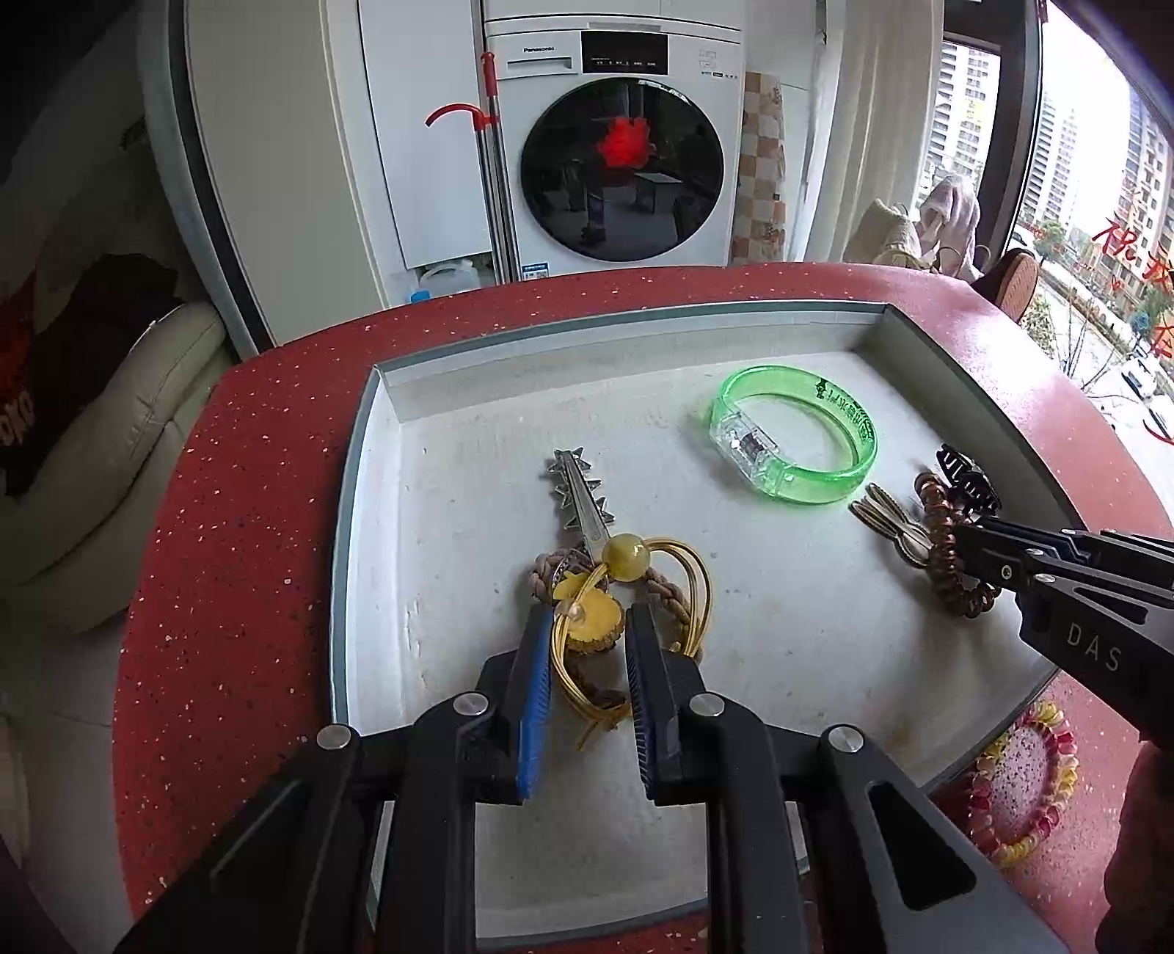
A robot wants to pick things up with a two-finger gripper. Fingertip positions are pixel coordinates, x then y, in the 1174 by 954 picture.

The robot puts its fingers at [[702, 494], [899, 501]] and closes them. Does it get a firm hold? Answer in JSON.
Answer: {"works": false, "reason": "slips"}

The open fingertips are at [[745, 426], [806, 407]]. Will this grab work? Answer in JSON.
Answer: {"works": false, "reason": "misses"}

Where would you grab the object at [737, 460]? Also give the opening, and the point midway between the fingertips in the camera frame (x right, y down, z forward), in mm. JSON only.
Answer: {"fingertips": [[701, 399], [884, 473]], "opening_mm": 90, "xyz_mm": [88, -29, 183]}

